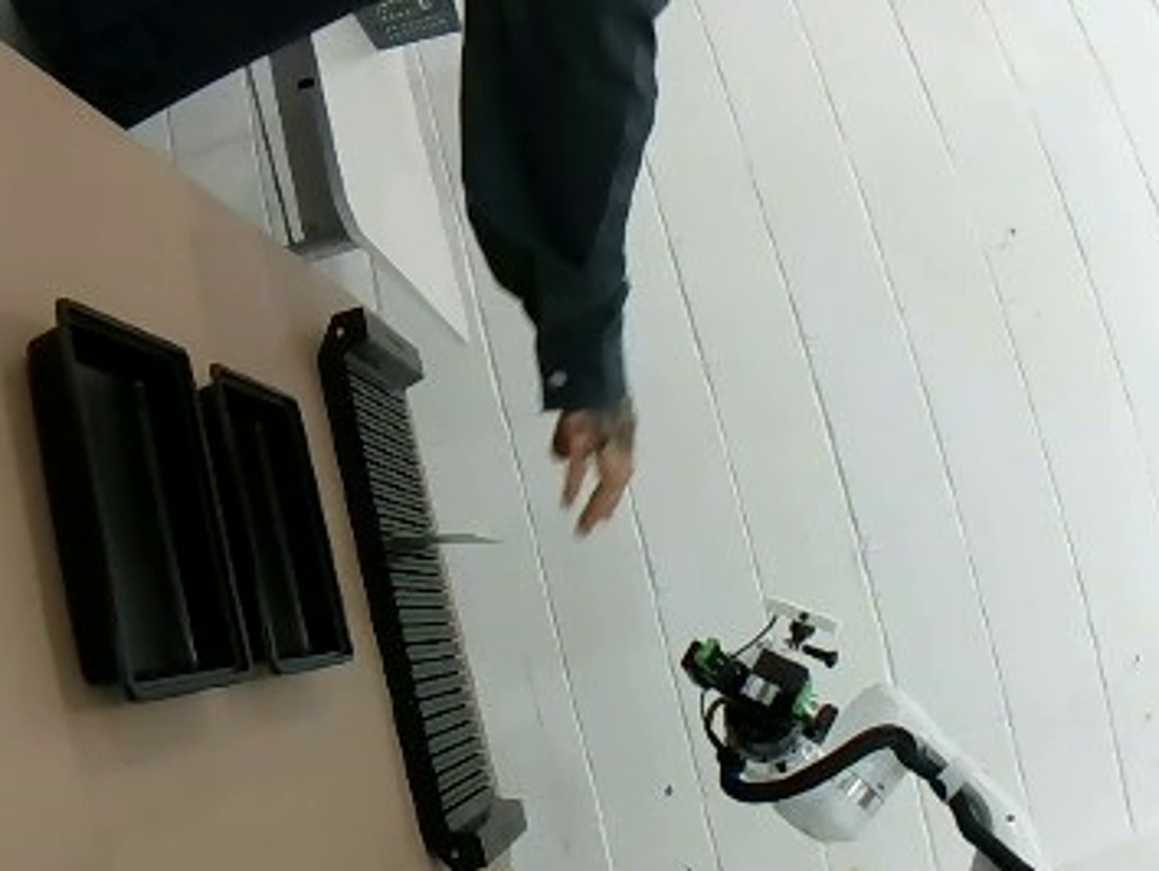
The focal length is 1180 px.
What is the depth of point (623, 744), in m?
2.10
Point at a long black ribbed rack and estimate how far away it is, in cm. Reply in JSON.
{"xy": [365, 361], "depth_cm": 101.2}
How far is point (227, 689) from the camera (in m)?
0.65
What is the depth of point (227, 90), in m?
2.30
